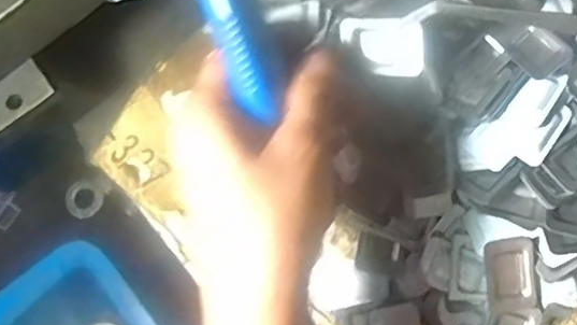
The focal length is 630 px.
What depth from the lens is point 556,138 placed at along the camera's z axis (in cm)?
30.1

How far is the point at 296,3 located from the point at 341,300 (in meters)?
0.167

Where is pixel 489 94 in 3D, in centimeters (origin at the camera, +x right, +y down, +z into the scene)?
(10.8, -3.7, 32.3)

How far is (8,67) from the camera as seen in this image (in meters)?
0.387

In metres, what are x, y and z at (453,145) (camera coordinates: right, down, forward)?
(0.087, -0.008, 0.320)

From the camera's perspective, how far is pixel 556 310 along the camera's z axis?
31.5 centimetres

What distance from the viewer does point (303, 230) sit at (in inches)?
9.85

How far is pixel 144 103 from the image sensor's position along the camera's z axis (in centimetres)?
39.4

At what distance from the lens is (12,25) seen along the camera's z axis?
353 mm

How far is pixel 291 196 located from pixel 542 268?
0.148 metres

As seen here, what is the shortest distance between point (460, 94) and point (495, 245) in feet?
0.270

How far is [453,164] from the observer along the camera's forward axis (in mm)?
319

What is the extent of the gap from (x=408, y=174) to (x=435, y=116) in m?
0.034

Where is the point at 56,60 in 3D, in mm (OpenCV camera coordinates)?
(-127, -60, 406)

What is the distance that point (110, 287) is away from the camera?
0.497 metres

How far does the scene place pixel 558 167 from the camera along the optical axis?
1.007 ft
